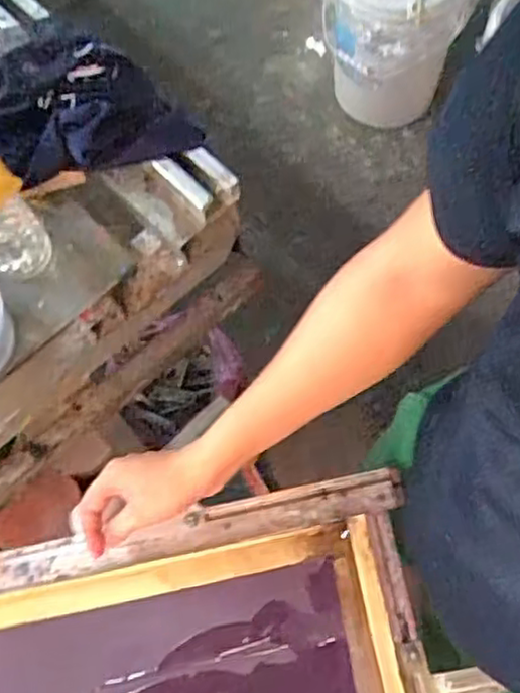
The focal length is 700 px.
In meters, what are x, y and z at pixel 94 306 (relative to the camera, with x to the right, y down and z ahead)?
(-0.163, -0.038, 0.712)

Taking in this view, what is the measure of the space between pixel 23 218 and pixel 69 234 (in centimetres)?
4.5

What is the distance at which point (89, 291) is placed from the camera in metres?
0.722

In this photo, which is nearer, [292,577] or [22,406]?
[292,577]

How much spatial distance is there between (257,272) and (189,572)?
14.38 inches

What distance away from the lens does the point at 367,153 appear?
1.678 meters

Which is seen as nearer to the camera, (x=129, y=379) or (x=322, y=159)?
(x=129, y=379)

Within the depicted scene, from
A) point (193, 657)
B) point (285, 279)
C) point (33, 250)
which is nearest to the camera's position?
point (193, 657)

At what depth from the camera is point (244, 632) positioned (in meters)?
0.648

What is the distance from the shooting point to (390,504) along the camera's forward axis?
0.643 meters

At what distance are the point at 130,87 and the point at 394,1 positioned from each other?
2.833 ft

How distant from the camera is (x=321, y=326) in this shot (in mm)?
518

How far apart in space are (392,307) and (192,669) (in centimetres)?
39.2

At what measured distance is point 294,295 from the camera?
1.546 metres

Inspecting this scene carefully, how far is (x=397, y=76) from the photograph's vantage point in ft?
4.928

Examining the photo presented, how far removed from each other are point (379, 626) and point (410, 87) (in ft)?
4.234

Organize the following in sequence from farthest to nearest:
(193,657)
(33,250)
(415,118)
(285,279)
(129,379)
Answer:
(415,118)
(285,279)
(129,379)
(33,250)
(193,657)

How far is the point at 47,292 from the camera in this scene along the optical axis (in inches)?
28.05

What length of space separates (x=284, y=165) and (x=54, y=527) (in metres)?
0.977

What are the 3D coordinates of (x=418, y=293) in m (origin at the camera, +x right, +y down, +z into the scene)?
(0.110, -0.036, 0.481)

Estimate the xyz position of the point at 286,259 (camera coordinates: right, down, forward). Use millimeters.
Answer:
(62, -193, 1582)

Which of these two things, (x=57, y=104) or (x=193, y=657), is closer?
(x=193, y=657)

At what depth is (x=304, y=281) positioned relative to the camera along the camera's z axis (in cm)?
156.6
